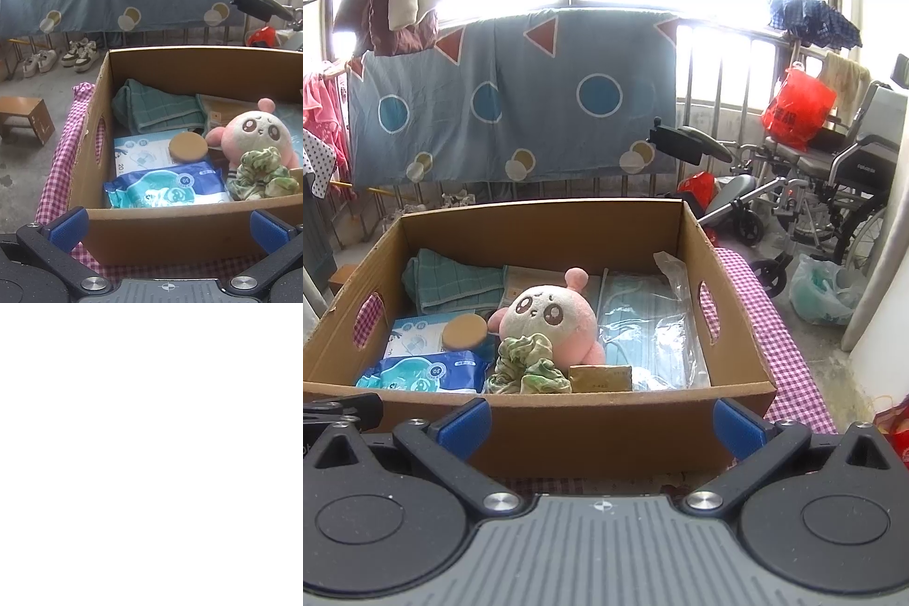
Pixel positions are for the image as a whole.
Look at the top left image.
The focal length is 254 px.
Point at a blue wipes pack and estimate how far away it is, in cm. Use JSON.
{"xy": [166, 188], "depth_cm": 28.4}
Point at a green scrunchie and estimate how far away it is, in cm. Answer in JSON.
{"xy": [263, 176], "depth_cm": 28.0}
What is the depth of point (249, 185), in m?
0.28
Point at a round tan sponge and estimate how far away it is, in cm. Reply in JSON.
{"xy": [188, 148], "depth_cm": 34.0}
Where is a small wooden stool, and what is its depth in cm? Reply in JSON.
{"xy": [22, 119], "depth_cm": 101.0}
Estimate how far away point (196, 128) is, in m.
0.39
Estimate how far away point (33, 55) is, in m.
1.53
